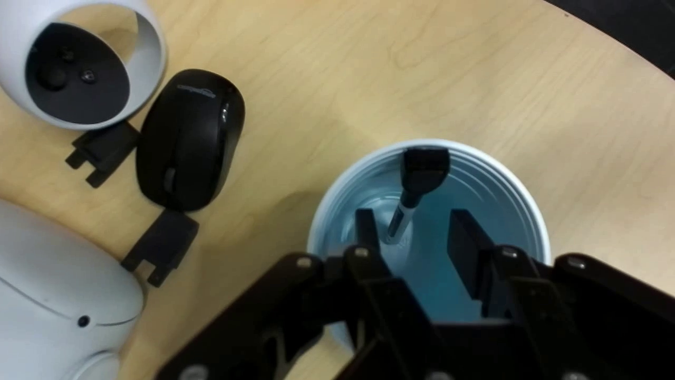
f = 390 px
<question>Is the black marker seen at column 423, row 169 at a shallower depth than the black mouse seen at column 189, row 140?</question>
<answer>yes</answer>
